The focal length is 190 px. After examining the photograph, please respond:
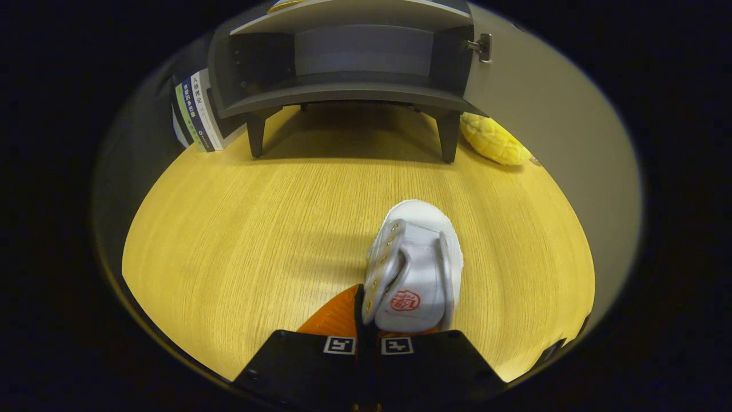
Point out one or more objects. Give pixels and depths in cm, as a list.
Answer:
- grey shoe cabinet (349,91): 17.5 cm
- yellow toy (494,140): 25.9 cm

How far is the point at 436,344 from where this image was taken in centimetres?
6.1

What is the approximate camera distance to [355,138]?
0.309m

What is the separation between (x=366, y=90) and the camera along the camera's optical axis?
17.4 cm

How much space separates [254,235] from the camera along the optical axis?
19.6cm

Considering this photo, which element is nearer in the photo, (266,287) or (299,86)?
(266,287)

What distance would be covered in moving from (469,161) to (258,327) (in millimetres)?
403

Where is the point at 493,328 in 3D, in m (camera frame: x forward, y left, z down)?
(0.128, -0.128, 0.138)

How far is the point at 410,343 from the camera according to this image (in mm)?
64

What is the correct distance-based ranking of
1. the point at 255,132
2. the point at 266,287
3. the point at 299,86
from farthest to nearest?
1. the point at 255,132
2. the point at 299,86
3. the point at 266,287

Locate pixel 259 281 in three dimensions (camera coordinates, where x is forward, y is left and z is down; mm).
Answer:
(164, 120, 84)

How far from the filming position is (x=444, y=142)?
253mm

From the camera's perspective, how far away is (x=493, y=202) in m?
0.227

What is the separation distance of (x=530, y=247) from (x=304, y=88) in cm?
39.1

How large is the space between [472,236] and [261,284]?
9.62 inches

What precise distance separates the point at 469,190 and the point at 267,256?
0.907 ft

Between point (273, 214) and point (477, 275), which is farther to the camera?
point (273, 214)

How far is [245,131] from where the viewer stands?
0.359m
